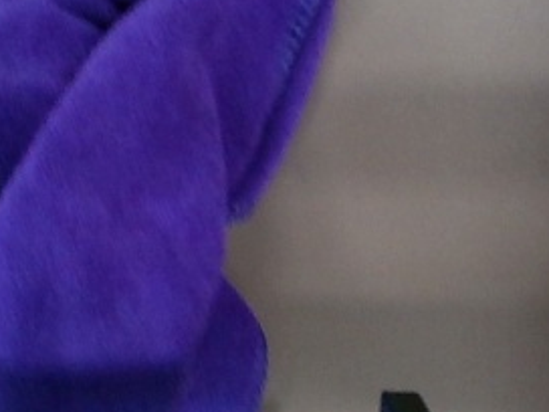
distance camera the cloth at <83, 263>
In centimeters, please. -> ~16.9cm.
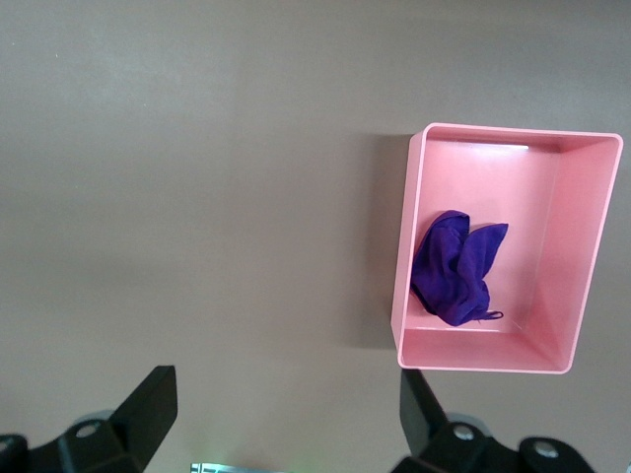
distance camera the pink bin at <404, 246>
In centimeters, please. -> ~52.8cm.
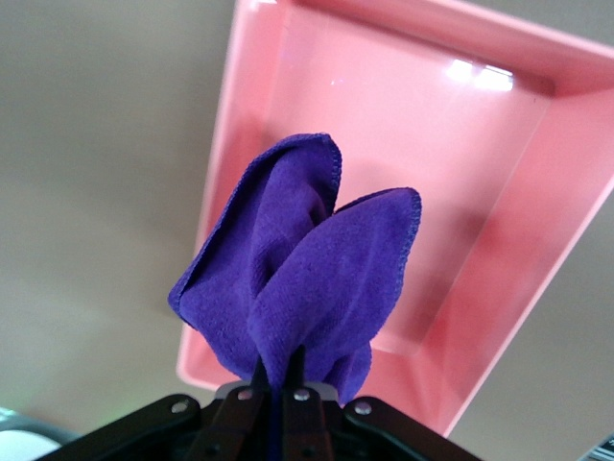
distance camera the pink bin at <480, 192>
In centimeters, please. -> ~33.0cm.
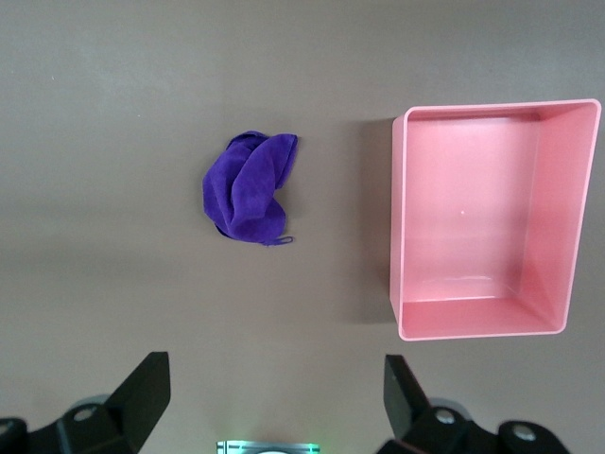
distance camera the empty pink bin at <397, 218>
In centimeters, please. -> ~51.3cm.
